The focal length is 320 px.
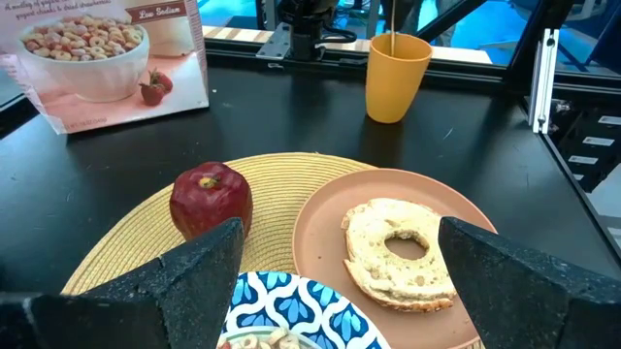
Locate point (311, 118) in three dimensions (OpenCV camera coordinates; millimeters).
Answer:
(-2, -85, 456)

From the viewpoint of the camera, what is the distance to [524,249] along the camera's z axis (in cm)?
7.9

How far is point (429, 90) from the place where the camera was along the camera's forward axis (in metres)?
0.528

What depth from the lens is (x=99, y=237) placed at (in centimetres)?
29.9

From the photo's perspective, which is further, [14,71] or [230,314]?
[14,71]

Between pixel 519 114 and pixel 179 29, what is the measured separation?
50.3 centimetres

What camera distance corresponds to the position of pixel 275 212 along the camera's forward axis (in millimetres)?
325

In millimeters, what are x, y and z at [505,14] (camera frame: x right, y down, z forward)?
(2013, -1718, 3267)

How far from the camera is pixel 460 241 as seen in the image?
3.67 inches

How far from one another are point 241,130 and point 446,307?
324 mm

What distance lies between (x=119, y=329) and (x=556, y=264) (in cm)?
8.7

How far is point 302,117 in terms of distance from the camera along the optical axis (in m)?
0.457

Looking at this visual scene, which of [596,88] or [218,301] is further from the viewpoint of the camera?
[596,88]

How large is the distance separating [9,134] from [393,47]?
52.1cm

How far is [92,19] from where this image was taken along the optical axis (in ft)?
1.159

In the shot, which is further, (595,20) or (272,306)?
(595,20)

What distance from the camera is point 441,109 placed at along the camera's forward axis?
0.486 metres

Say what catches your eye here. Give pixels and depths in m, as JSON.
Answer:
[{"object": "apple", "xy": [211, 197], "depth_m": 0.234}, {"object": "bowl", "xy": [290, 312], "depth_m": 0.223}, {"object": "bagel", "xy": [400, 253], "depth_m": 0.282}]
